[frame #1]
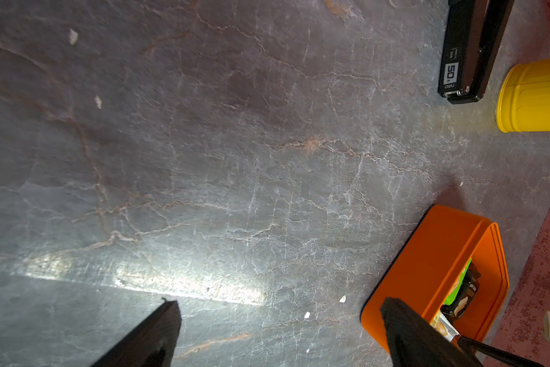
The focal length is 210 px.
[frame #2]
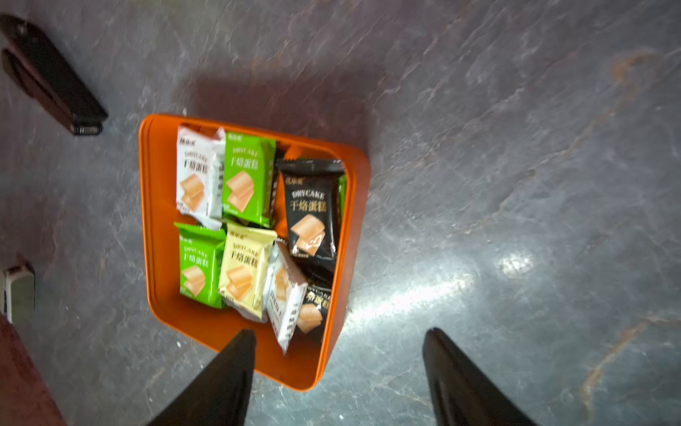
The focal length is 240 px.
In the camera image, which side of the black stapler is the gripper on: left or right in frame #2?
right
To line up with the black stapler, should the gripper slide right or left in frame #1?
right
